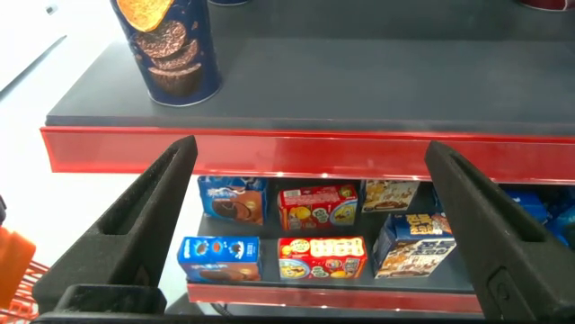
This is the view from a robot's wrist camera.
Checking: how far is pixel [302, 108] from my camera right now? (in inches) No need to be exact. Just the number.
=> 9
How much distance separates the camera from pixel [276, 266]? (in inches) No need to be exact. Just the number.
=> 21
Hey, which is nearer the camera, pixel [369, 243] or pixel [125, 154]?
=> pixel [125, 154]
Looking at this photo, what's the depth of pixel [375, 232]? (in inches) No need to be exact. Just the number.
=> 23
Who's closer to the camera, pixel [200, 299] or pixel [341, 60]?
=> pixel [341, 60]
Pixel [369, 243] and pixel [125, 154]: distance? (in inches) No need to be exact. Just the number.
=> 19
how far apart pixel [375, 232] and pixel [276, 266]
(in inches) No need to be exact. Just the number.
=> 8
